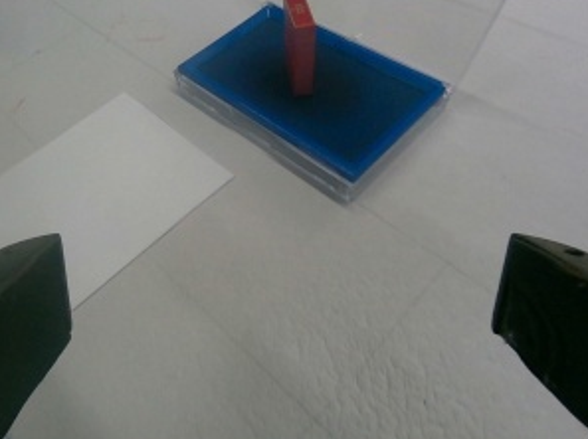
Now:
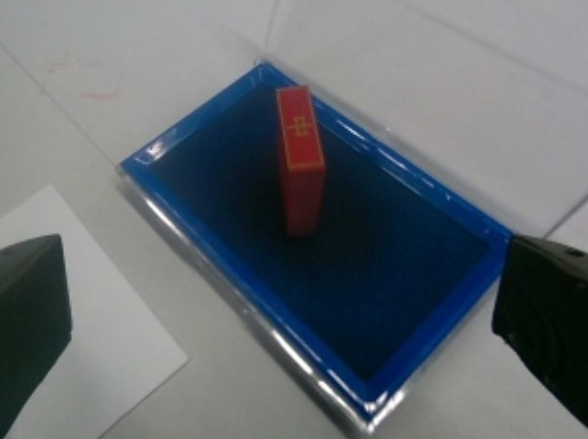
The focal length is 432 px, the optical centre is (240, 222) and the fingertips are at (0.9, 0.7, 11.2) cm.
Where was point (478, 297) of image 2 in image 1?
[417, 116]
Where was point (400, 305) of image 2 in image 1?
[370, 124]
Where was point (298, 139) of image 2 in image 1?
[298, 15]
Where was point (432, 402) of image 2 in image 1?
[394, 182]
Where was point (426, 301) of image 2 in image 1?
[385, 120]
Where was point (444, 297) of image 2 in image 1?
[396, 118]
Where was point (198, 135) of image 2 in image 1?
[229, 49]
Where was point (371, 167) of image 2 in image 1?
[345, 57]
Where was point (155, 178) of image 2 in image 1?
[201, 74]
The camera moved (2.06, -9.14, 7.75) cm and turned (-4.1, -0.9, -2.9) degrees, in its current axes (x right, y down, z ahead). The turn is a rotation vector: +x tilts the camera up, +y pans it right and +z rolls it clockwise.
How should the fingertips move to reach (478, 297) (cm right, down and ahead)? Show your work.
Match in image 1: (417, 116)
Lens distortion: small
With the camera's turn undone = (417, 116) rotated by (4.1, 0.9, 2.9) degrees = (435, 91)
Parallax in y = 91 − 297 = -206 px
Pixels from centre = 91 − 222 = -131 px
Depth = (focal length × move down − pixels from centre × move ahead) / parallax = (432 × (-9.14) − (-131) × 7.75) / (-206) = (-3948.48 − (-1015.25)) / (-206) = -2933.23 / (-206) = 14.2 cm
Right of the camera = (x − centre x) × depth / focal length = (478 − 240) × 14.2 / 432 = 7.8 cm
Down from the camera = (y − centre y) × depth / focal length = (297 − 222) × 14.2 / 432 = 2.5 cm
From the fingertips = (right, down, depth) − fingertips = (7.8, 2.5, 14.2) − (0.9, 0.7, 11.2) = (6.9, 1.8, 3.0) cm
If I closed now, would that point be between the fingertips? no
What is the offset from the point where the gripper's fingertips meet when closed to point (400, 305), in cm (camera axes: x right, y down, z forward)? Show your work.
Match in image 1: (370, 124)
Lens distortion: small
With the camera's turn undone = (370, 124) rotated by (4.1, 0.9, 2.9) degrees = (386, 97)
Parallax in y = 97 − 305 = -208 px
Pixels from centre = 97 − 222 = -125 px
Depth = (focal length × move down − pixels from centre × move ahead) / parallax = (432 × (-9.14) − (-125) × 7.75) / (-208) = (-3948.48 − (-968.75)) / (-208) = -2979.73 / (-208) = 14.3 cm
Right of the camera = (x − centre x) × depth / focal length = (400 − 240) × 14.3 / 432 = 5.3 cm
Down from the camera = (y − centre y) × depth / focal length = (305 − 222) × 14.3 / 432 = 2.7 cm
From the fingertips = (right, down, depth) − fingertips = (5.3, 2.7, 14.3) − (0.9, 0.7, 11.2) = (4.4, 2.0, 3.1) cm
If I closed now, would that point be between the fingertips? no
